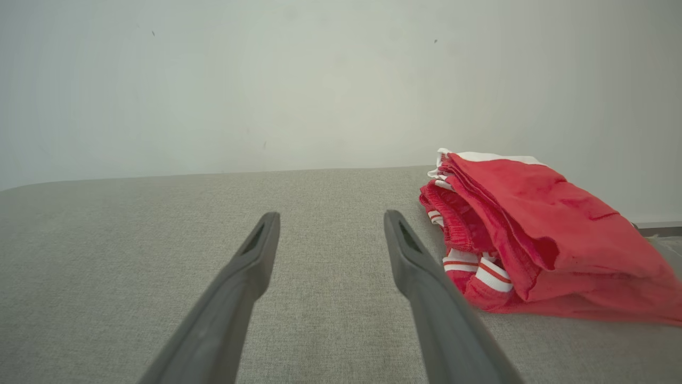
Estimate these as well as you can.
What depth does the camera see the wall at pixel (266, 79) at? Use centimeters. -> 55.9 centimeters
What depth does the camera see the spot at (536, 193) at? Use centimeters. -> 24.1 centimeters
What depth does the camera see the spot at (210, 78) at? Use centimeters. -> 55.5 centimeters
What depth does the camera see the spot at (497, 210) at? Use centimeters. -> 20.3 centimeters
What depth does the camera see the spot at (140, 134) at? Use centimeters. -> 60.9 centimeters
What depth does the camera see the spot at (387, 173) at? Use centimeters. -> 44.9 centimeters
